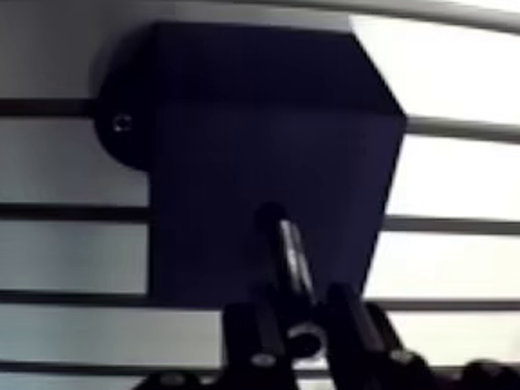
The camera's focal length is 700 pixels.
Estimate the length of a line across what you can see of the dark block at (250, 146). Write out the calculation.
Actual size ≈ 9.0 cm
Edges: (250, 27), (250, 286)
Apparent size = 286 − 27 = 259 px
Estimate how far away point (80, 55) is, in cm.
25.1
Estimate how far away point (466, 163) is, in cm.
28.1
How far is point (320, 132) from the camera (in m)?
0.19
